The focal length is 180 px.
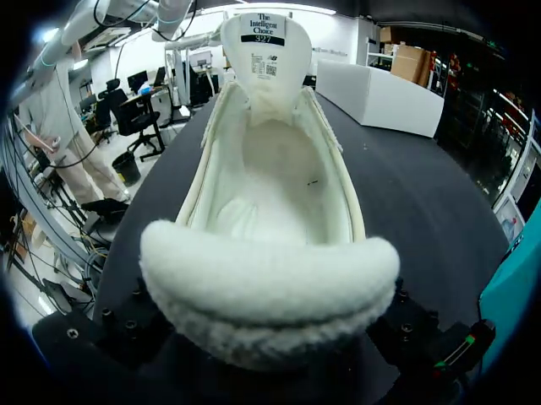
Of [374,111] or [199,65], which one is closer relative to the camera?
[374,111]

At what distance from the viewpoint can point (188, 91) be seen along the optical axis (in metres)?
1.650

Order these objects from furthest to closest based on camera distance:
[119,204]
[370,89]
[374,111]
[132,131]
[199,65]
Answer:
[199,65]
[132,131]
[119,204]
[374,111]
[370,89]

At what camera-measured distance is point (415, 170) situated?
0.765 feet

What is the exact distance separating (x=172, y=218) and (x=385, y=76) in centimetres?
45.9

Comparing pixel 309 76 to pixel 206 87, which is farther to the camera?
pixel 206 87

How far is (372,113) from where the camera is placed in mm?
329

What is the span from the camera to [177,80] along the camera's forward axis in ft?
4.923

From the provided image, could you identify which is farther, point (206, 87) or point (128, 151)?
point (206, 87)

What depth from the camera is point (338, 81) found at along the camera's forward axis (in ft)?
1.331

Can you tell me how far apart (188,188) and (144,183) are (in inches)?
3.37

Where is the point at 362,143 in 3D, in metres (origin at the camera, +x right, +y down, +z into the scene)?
(0.164, -0.102, 0.285)

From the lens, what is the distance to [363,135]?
1.015 ft

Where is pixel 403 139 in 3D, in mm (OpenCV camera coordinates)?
(311, -141, 322)

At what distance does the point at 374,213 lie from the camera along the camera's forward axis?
0.554 feet

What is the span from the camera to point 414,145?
30.9 cm

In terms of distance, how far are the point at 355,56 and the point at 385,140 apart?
4.813m

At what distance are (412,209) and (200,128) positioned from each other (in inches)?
15.31

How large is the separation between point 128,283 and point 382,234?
0.801ft

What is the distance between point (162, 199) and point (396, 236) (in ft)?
0.854

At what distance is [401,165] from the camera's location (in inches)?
9.38

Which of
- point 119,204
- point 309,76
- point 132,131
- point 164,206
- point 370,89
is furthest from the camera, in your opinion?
point 132,131

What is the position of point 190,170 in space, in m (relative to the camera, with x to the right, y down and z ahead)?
(-0.109, -0.038, 0.221)
